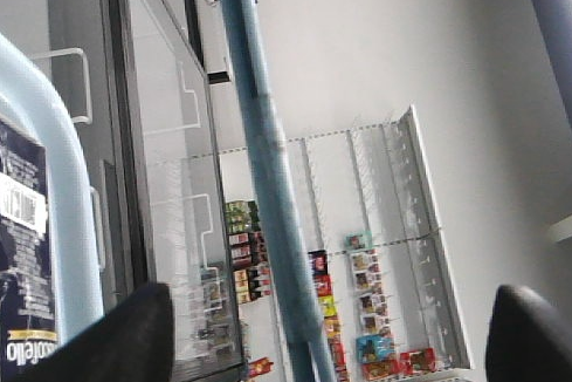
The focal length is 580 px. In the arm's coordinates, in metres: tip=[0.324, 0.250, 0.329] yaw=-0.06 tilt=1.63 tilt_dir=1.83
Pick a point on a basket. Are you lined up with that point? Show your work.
Basket: pixel (66, 168)
Going straight down, the gripper lands at: (304, 328)
Gap right in the image ≈ -0.047 m
Gap up in the image ≈ 0.165 m
Image right, in the arm's axes = (cos(yaw), sin(yaw)) = (cos(-0.06), sin(-0.06)) = (0.998, -0.060)
Image up, in the arm's axes = (-sin(yaw), cos(yaw)) = (0.060, 0.998)
Move = gap right × image right + gap up × image up = -0.047 × (0.998, -0.060) + 0.165 × (0.060, 0.998) = (-0.037, 0.167) m
New position = tip + move = (0.324, 0.250) + (-0.037, 0.167) = (0.287, 0.417) m
Length of the move = √((-0.037)² + 0.167²) = 0.171 m
Lined up (within 0.02 m)? 0.171 ≥ 0.02, so no
